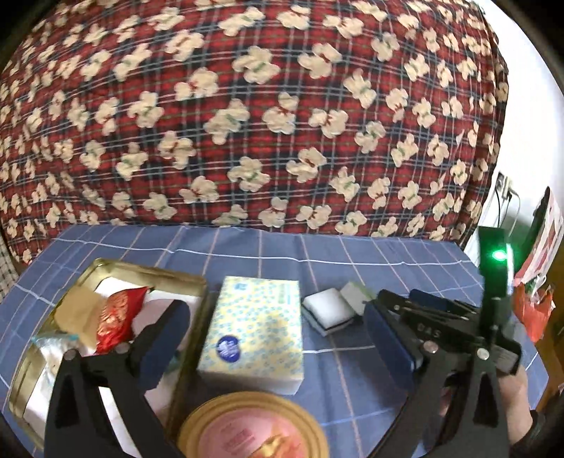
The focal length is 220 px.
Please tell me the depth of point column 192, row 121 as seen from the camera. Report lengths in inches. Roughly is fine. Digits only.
12

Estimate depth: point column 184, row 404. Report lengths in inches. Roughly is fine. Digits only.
6

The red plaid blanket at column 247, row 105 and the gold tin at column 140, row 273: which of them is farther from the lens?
red plaid blanket

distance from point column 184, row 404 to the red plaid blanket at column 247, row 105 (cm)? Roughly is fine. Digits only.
42

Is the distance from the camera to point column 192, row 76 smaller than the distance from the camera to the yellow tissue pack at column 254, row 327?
No.

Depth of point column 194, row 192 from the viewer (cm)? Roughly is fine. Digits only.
40

